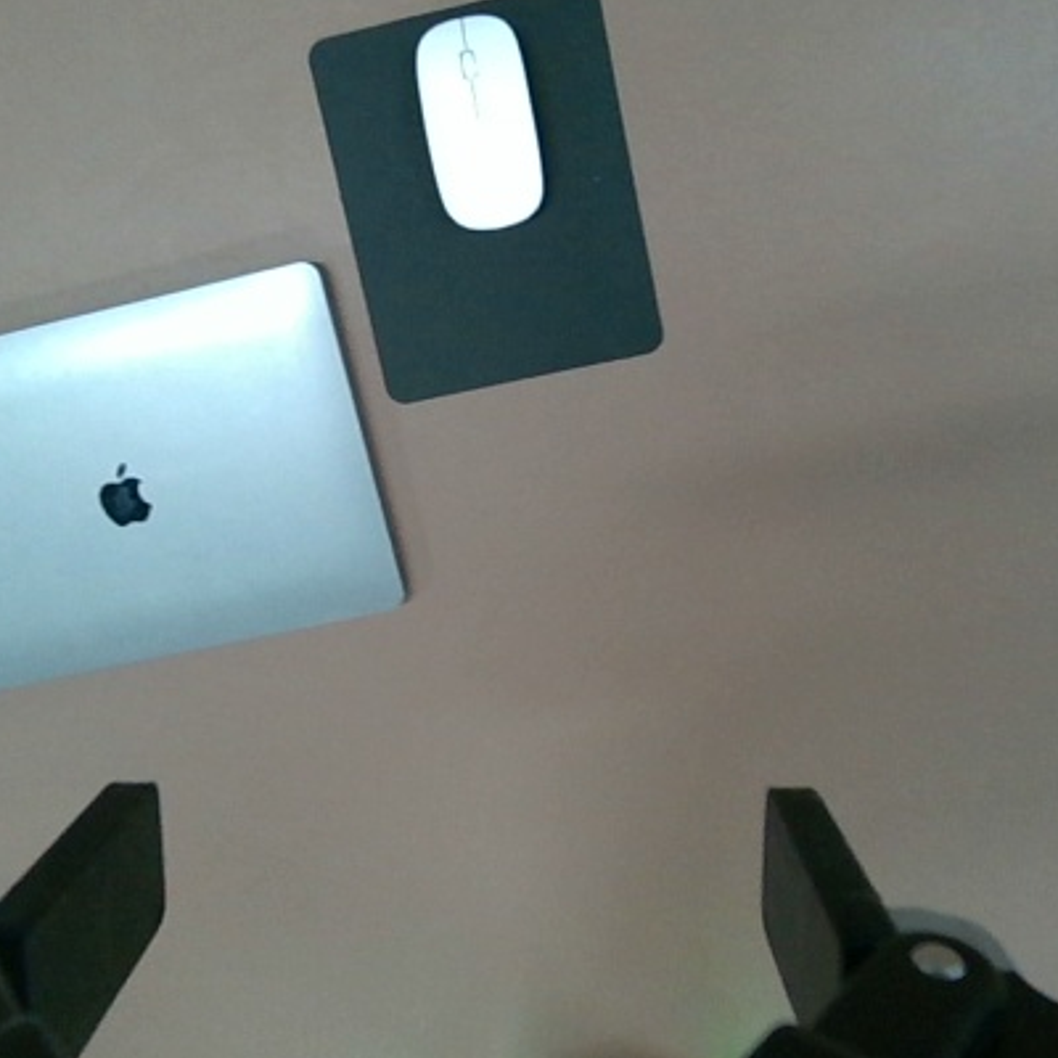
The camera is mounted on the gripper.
**which one is shorter in length in real life, the silver laptop or the white mouse?
A. the white mouse
B. the silver laptop**
A

**relative to the white mouse, is the silver laptop left or right in the picture?
A. left
B. right**
A

**Relative to where the silver laptop is in the frame, is the white mouse up or down?
A. down
B. up**
B

